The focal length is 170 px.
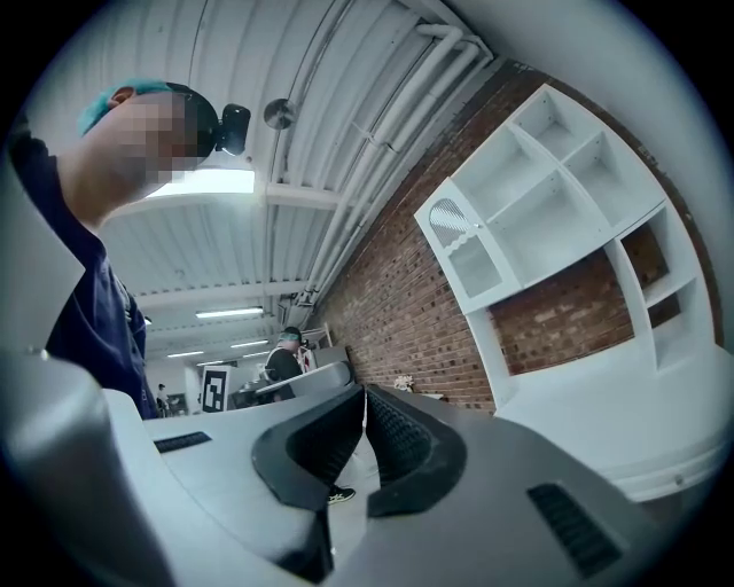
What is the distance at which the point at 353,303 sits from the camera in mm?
2367

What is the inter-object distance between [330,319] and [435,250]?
2.58 m

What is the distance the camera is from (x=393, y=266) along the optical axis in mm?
1640

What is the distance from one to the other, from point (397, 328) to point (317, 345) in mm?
2813

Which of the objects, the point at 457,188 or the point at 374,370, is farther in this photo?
the point at 374,370

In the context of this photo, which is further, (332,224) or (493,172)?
(332,224)

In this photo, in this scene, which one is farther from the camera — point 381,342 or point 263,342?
point 263,342

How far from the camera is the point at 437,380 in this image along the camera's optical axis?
1.30m

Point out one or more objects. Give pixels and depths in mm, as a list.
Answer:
- door (459,236): 764 mm

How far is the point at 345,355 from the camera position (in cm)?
257.5

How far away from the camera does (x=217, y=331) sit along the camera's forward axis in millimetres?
3676

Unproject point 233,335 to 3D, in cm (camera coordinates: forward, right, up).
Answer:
(415.2, -386.6, -114.2)

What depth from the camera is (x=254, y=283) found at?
277.8 centimetres

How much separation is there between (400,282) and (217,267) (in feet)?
8.44

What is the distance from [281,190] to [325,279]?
143.8 centimetres

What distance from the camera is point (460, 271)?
0.79m

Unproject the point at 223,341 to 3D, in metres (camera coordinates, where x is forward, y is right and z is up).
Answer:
(3.985, -4.136, -1.298)

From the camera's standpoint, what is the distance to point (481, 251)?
696 millimetres
